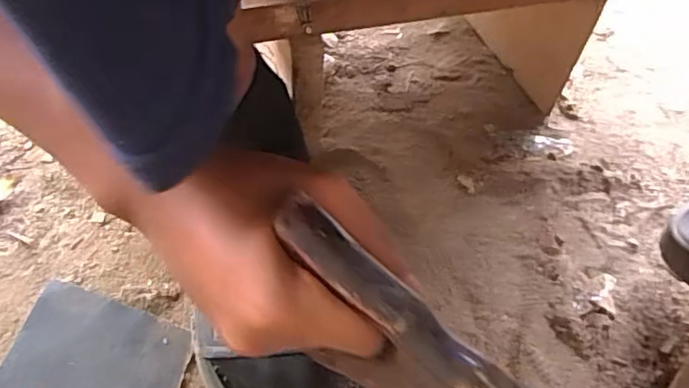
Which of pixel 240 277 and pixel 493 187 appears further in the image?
pixel 493 187

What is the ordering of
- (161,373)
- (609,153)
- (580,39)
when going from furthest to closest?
(609,153) > (580,39) > (161,373)

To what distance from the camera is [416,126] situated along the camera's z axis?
1.635 ft

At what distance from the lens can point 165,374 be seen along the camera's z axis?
13.82 inches

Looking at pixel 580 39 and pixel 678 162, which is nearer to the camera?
pixel 580 39

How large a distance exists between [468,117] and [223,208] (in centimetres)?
33.5

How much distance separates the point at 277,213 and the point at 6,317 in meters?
0.266

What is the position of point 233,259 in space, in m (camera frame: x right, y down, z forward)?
(-0.042, 0.024, 0.207)

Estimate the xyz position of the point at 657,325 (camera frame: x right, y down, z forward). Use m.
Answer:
(0.210, 0.091, 0.424)

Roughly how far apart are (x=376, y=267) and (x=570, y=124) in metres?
0.363

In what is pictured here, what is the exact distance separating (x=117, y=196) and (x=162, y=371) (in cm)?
17.2

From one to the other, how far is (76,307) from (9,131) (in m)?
0.171

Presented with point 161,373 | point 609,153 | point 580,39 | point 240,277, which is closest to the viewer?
point 240,277

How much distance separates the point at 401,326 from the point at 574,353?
0.235 meters

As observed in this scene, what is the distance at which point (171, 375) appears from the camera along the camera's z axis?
35.2 cm

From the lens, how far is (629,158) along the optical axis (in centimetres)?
50.5

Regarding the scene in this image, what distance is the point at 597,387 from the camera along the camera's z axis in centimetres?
38.3

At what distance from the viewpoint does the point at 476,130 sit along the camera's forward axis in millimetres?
496

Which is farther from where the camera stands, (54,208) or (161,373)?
(54,208)

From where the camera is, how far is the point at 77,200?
1.366 feet

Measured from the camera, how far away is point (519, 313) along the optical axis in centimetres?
41.3

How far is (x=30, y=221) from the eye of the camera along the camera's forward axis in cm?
39.8

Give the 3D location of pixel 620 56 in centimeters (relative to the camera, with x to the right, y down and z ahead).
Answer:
(25.6, -12.9, 59.0)
